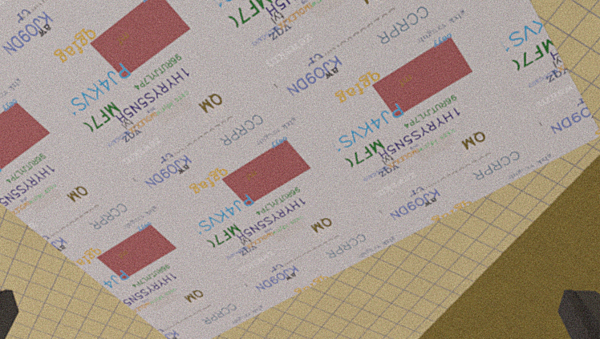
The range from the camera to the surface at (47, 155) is 242 mm.
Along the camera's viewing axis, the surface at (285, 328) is 295 mm out.
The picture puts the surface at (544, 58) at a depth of 217 mm.
